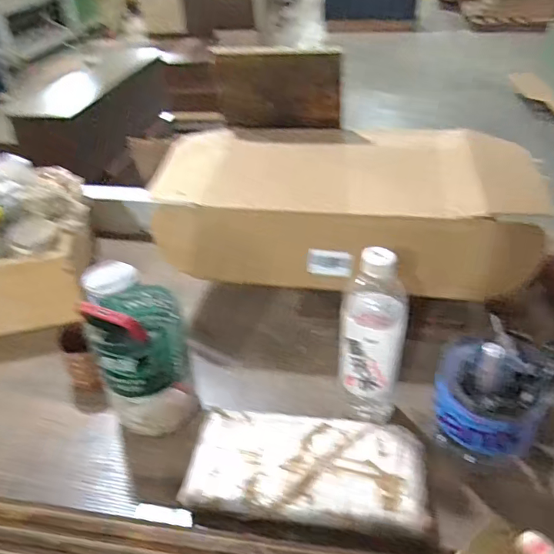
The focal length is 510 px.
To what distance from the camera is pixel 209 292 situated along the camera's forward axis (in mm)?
804

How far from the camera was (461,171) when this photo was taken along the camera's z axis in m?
0.70

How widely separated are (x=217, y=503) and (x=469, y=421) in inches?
10.34

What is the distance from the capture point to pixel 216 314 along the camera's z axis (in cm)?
77.2

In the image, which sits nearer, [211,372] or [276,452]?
[276,452]

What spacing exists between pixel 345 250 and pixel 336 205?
0.06m

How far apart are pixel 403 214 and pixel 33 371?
0.52 m

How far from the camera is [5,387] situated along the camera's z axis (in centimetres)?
66.9

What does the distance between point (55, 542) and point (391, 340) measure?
14.83 inches

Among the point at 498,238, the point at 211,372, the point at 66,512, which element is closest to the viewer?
the point at 66,512

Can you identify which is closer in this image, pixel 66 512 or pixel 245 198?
pixel 66 512

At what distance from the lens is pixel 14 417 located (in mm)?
632

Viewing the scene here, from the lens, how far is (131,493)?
540 millimetres

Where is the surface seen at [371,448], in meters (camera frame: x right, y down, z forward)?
(0.096, 0.174, 0.513)

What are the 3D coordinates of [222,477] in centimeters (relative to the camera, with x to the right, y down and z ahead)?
(-5.3, 19.7, 49.6)

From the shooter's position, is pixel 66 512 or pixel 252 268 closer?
pixel 66 512

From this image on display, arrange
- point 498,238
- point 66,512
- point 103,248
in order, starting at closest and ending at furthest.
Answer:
point 66,512 → point 498,238 → point 103,248

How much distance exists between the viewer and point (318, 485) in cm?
48.2

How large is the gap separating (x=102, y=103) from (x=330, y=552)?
263.6 cm

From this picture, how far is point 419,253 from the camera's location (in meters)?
0.62

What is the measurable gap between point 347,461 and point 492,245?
305 mm

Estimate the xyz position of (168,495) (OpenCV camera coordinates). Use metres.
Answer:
(-0.116, 0.232, 0.538)

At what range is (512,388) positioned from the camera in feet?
1.58
